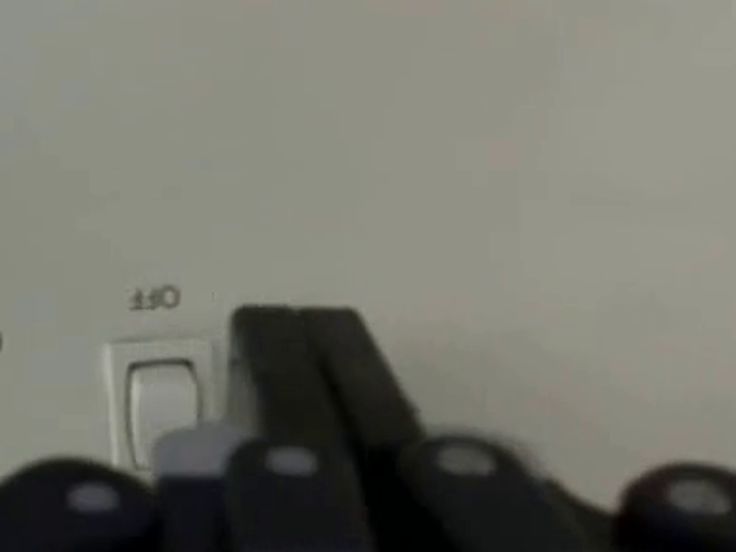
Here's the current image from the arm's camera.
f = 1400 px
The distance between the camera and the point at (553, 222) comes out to 22.0 cm.
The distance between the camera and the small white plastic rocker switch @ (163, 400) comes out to 19.8 cm.
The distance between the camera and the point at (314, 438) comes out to 13.5 cm.
